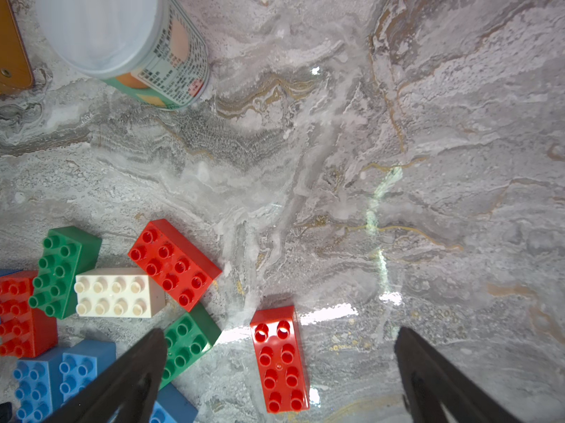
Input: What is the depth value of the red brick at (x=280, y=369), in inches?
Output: 6.7 inches
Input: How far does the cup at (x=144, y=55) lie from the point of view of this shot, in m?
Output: 0.122 metres
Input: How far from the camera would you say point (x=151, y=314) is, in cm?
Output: 18.2 centimetres
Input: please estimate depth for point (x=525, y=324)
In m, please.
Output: 0.168 metres
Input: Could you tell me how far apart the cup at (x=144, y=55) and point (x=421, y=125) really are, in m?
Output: 0.177 metres
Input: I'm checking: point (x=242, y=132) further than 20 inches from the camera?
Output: no
